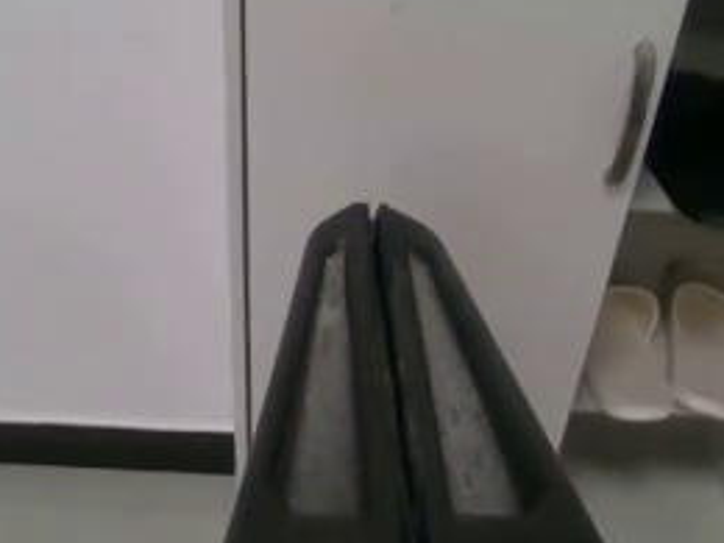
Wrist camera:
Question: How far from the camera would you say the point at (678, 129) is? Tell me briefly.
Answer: The point at (678, 129) is at a depth of 30.4 inches.

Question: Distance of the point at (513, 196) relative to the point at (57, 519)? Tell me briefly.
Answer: Taking depth into account, the point at (57, 519) and the point at (513, 196) are 31.3 inches apart.

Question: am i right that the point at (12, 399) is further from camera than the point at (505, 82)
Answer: yes

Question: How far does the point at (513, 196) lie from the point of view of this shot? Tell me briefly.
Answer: The distance from the camera to the point at (513, 196) is 24.6 inches.

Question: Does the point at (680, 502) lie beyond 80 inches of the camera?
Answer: no

